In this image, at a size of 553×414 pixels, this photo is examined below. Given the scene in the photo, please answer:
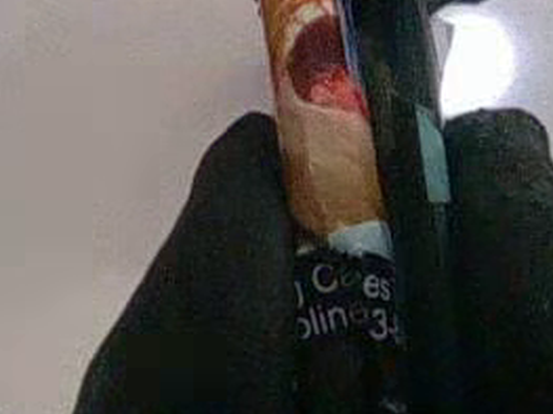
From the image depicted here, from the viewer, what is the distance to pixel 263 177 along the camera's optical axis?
7.9 centimetres

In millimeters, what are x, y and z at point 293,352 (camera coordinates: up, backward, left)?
(-11, -70, -1)

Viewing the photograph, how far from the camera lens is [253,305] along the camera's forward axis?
68mm

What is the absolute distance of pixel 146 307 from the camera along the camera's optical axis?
0.230 feet

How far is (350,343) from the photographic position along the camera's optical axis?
73 mm

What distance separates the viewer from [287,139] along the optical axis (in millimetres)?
80

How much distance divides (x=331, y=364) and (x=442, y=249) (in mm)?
14

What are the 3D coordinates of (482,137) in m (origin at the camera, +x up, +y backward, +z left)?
(0.007, -0.081, -0.020)

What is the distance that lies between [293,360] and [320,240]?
0.01 m

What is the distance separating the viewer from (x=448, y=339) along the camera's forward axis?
7.2 centimetres

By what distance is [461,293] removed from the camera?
0.238 feet

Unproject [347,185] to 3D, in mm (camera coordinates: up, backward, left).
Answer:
(2, -78, -7)

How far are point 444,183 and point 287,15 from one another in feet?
0.08

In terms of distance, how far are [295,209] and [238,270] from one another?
11 millimetres

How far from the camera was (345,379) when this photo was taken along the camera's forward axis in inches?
2.81

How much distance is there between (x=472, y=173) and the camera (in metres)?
0.08
